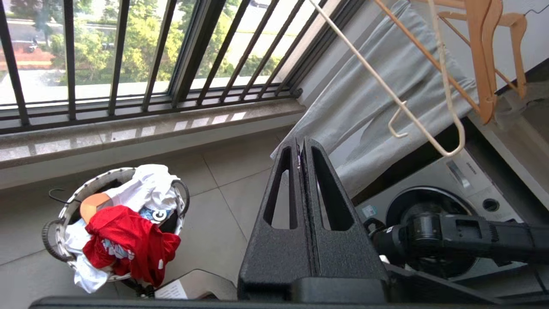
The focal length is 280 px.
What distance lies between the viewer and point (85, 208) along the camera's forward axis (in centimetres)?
89.8

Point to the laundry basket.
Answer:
[54,240]
